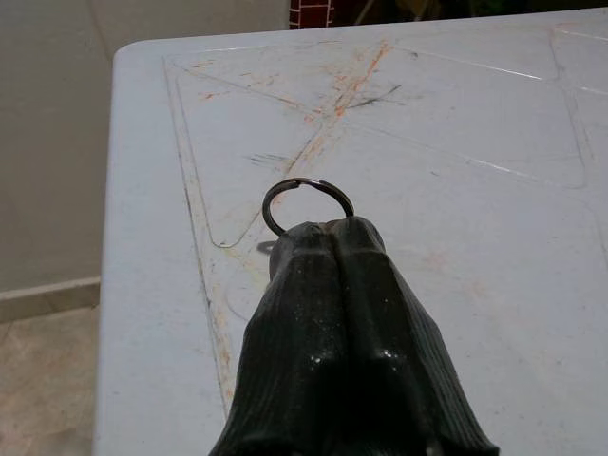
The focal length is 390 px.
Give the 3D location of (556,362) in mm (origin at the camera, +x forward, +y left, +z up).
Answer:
(94, -63, -35)

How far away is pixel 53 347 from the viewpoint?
2.786 feet

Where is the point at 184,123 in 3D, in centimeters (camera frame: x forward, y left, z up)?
(17.0, 5.4, 4.4)

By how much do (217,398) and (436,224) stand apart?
0.087 metres

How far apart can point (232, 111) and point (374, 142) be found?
0.225 feet

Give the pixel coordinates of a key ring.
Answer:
(306, 189)

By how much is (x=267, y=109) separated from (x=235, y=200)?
0.225 feet

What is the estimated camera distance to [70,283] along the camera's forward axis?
87.4cm

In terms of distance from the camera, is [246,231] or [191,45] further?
[191,45]

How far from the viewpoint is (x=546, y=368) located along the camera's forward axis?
0.305 feet

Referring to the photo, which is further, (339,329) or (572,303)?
(572,303)

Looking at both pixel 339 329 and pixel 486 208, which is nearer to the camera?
pixel 339 329

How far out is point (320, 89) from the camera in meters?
0.200

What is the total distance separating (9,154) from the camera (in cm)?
65.6

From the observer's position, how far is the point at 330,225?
0.112 meters

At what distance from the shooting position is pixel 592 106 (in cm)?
19.9

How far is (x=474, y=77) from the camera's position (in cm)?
22.0

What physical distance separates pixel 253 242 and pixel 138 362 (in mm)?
46
